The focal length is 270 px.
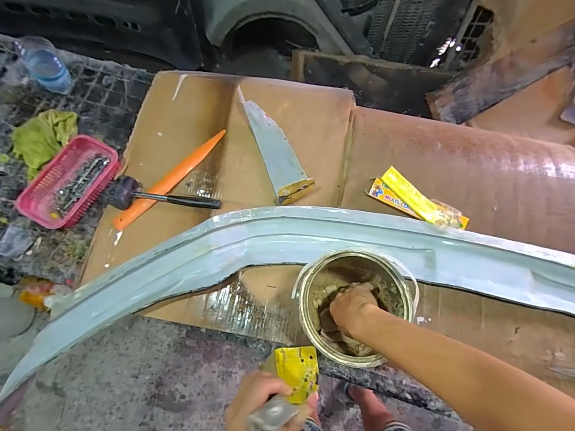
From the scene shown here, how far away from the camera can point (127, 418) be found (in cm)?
115.0

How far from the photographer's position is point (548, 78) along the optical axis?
1244 mm

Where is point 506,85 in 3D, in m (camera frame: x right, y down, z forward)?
(1.031, -0.612, 1.289)

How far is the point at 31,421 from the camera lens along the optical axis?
1.12m

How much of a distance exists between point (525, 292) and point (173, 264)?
29.18 inches

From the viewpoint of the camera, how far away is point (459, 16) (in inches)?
47.94

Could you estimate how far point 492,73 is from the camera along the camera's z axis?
4.107 feet

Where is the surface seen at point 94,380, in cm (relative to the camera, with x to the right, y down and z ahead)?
(-83.9, 71.9, 119.2)

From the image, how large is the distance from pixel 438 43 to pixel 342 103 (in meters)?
0.93

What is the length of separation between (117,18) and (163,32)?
0.811 ft

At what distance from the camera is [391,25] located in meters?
1.31

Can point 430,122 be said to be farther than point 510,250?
Yes

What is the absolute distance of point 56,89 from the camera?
77.7 centimetres

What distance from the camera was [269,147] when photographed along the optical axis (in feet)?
2.27

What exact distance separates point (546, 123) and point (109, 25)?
2.37m

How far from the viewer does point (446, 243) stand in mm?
600

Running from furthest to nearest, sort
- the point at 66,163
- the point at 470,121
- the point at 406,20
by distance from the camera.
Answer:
the point at 470,121 → the point at 406,20 → the point at 66,163

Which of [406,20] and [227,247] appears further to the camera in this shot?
[406,20]

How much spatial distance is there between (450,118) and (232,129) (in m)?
1.24

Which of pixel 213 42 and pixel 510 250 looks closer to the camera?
pixel 510 250

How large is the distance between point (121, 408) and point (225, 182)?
1.15 m

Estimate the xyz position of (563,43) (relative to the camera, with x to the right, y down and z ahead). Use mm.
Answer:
(1146, -714, 1141)

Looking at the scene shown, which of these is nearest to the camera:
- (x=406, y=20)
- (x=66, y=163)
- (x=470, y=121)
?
(x=66, y=163)
